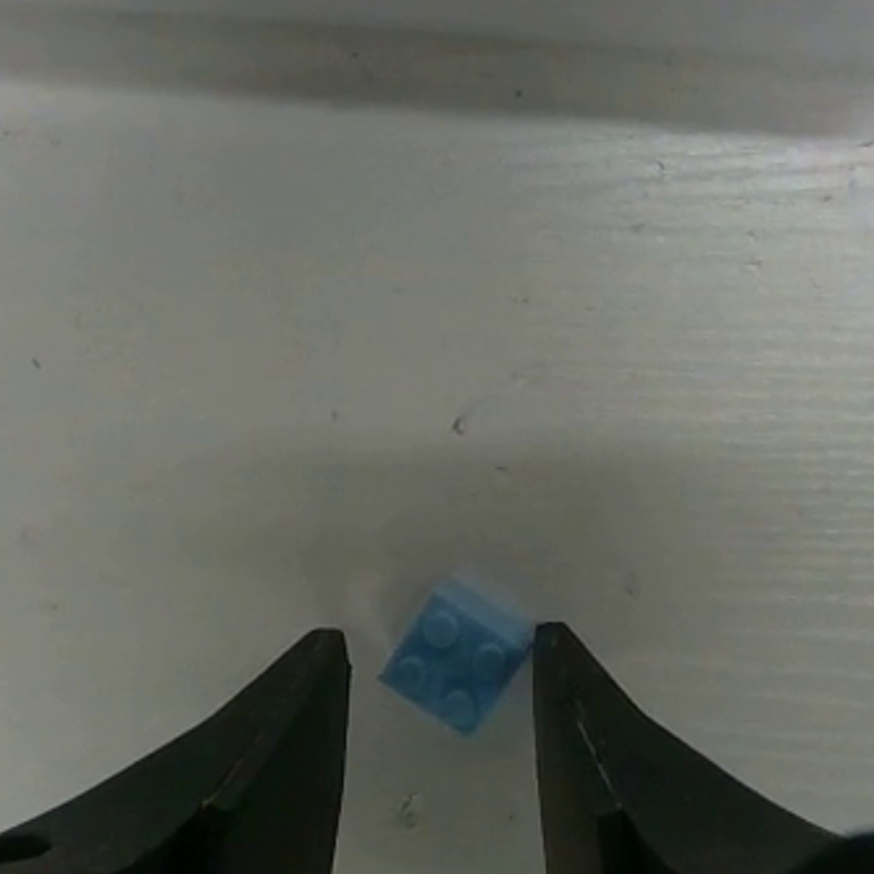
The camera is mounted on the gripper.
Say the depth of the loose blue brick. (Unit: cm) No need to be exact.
15 cm
